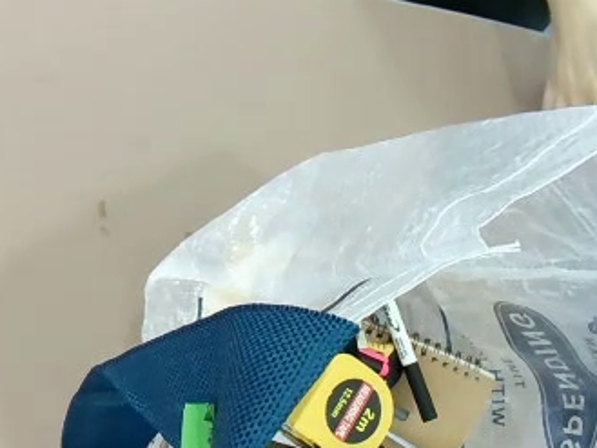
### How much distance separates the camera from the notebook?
0.369 m.

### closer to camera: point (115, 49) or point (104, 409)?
Point (104, 409).

